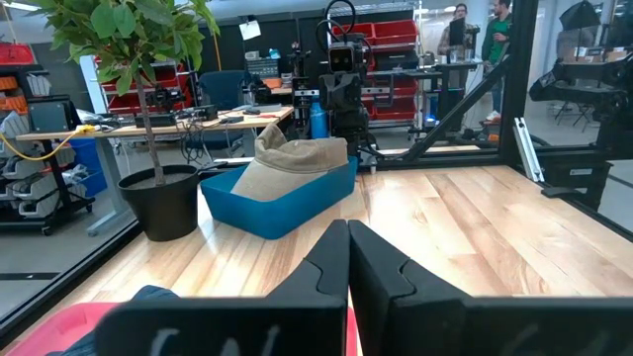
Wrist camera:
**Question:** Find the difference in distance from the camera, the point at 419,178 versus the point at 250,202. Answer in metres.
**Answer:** 0.22 m

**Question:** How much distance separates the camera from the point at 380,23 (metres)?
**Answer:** 4.39 m

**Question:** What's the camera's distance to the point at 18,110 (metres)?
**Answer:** 2.44 m

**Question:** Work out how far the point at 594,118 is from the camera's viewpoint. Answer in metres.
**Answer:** 0.75 m

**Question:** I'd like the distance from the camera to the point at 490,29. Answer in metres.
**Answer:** 3.66 m

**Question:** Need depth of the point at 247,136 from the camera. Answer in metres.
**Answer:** 2.80 m

